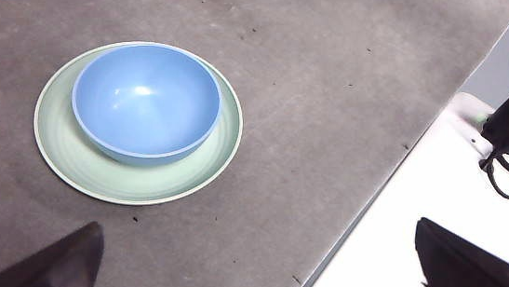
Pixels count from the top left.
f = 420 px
The 3D distance between the plate located at (78, 158) and the bowl located at (144, 102) comes to 91 millimeters.
The span of the bowl from edge to edge is 141 millimeters.
The camera sees the plate at a depth of 406 millimeters.
